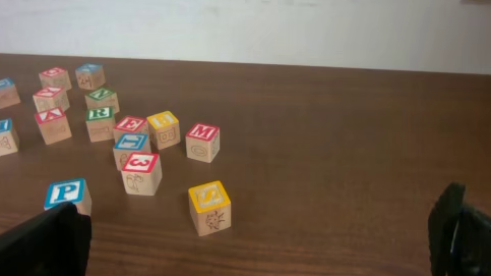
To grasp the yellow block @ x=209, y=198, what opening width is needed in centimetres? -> 2.9
